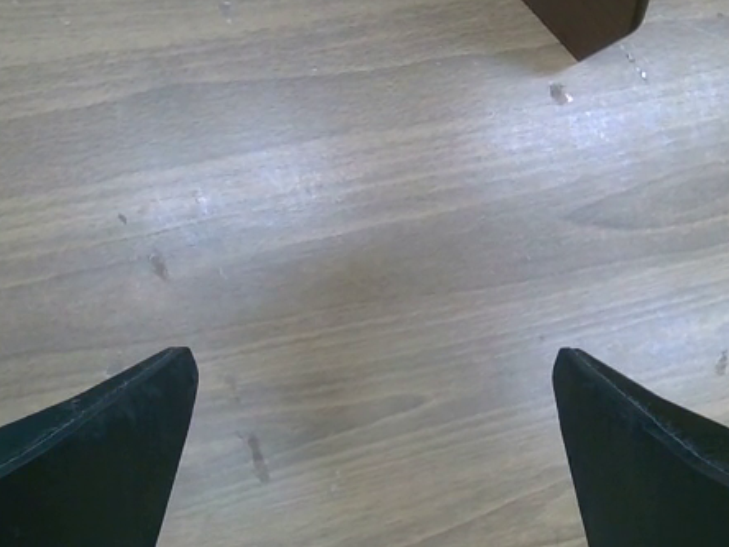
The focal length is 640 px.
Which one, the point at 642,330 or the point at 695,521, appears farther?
the point at 642,330

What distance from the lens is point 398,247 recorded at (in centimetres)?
28.7

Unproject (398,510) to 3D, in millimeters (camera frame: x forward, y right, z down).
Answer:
(293, 16, 109)

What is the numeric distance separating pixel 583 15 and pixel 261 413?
216mm

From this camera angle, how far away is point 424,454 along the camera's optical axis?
0.293 meters

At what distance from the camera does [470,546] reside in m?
0.297

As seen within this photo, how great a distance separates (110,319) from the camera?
0.914 feet

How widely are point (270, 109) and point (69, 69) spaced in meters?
0.083

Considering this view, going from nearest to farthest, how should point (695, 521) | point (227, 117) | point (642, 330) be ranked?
point (695, 521)
point (227, 117)
point (642, 330)

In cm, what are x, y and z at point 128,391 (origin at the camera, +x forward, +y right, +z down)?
(11.7, -4.2, 2.1)

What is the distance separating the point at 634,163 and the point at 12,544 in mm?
285

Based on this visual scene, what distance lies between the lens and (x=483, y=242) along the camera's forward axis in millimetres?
290

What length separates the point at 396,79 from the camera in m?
0.283

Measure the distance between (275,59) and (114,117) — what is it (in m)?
0.071

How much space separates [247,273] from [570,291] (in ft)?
0.484

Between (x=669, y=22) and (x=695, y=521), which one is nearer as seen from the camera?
(x=695, y=521)

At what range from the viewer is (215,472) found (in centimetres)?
28.6

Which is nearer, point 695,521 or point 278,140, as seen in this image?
point 695,521

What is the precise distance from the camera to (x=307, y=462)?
0.947 ft

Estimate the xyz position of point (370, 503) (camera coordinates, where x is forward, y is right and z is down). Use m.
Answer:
(0.292, 0.003, 0.105)

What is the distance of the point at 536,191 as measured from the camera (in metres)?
0.291

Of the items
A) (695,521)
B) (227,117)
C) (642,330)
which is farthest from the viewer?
(642,330)

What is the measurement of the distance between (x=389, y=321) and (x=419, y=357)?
0.021 meters
